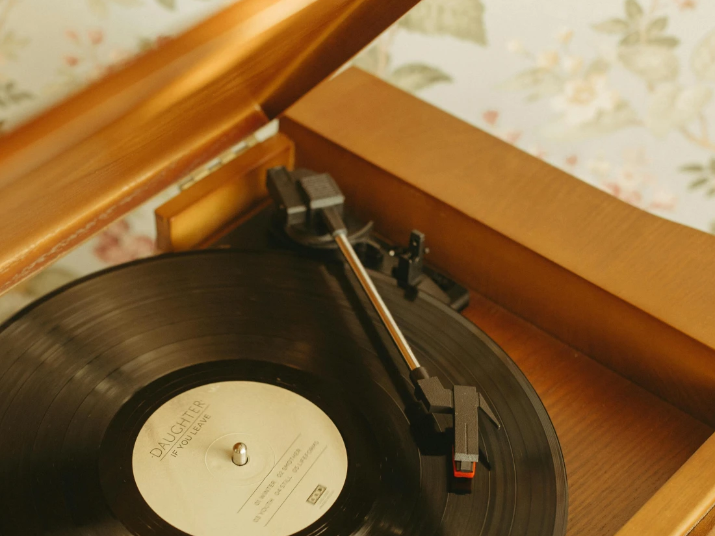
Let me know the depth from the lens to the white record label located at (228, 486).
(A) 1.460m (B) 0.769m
B

